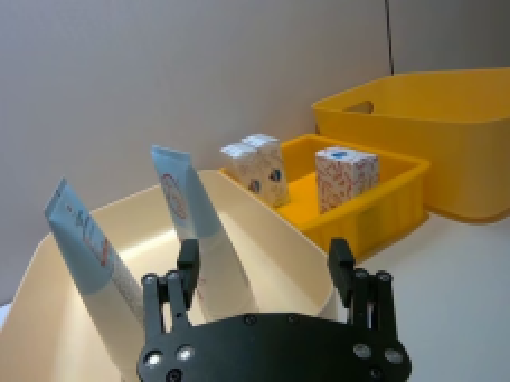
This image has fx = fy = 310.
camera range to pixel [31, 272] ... 0.34 m
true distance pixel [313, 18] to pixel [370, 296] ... 0.46 m
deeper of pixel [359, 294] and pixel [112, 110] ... pixel [112, 110]
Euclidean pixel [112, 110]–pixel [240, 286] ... 0.30 m
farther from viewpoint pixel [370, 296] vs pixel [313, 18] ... pixel [313, 18]
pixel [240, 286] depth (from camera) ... 0.27 m
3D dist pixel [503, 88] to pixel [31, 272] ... 0.63 m
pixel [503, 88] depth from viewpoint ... 0.42 m
